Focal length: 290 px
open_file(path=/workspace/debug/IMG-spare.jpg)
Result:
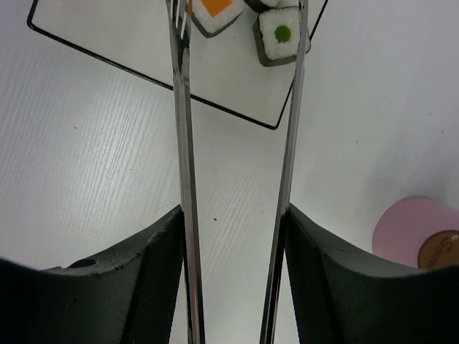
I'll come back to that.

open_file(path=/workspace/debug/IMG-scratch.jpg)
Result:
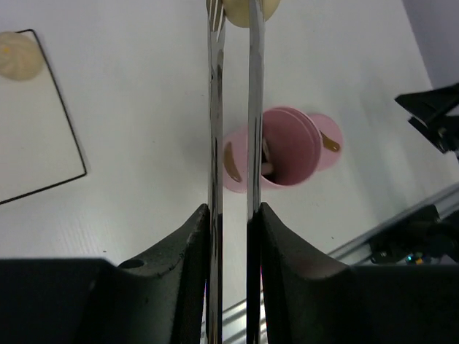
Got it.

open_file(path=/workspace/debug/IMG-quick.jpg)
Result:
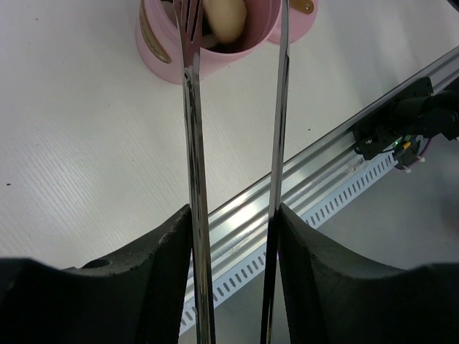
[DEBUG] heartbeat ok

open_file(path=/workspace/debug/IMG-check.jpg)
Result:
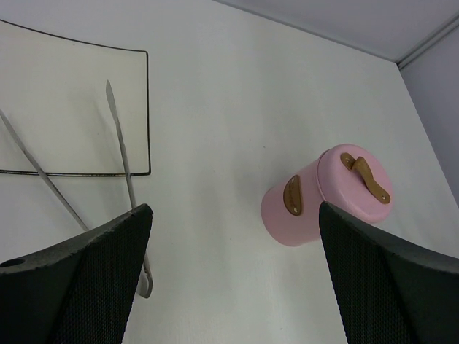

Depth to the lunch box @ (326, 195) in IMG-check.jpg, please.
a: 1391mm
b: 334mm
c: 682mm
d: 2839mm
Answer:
b: 334mm
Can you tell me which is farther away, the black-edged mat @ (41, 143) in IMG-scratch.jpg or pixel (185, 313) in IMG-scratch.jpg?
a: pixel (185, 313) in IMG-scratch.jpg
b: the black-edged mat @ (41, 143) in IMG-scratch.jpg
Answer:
b: the black-edged mat @ (41, 143) in IMG-scratch.jpg
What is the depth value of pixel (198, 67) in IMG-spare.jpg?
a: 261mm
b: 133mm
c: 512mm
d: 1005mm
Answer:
a: 261mm
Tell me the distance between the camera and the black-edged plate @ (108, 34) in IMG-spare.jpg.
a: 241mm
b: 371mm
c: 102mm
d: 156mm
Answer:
a: 241mm
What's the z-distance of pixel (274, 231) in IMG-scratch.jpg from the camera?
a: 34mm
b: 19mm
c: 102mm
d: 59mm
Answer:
c: 102mm
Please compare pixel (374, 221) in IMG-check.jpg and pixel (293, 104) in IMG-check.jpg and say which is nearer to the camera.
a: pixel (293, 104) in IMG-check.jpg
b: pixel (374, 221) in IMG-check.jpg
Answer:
b: pixel (374, 221) in IMG-check.jpg
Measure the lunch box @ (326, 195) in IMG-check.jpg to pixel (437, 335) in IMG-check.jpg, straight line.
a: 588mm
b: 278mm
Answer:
b: 278mm
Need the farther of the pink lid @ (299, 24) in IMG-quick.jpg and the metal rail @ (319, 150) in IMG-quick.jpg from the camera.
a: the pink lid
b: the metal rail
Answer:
b: the metal rail
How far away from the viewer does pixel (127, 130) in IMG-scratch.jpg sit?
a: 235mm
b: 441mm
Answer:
b: 441mm
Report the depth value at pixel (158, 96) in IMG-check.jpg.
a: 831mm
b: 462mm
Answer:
b: 462mm
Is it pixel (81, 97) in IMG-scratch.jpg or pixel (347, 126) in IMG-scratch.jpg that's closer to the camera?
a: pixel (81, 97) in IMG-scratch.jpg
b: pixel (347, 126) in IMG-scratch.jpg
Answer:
a: pixel (81, 97) in IMG-scratch.jpg
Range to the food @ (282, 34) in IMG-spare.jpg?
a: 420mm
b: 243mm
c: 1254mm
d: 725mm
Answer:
b: 243mm
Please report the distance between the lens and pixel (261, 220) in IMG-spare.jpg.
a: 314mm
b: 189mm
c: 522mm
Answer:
a: 314mm
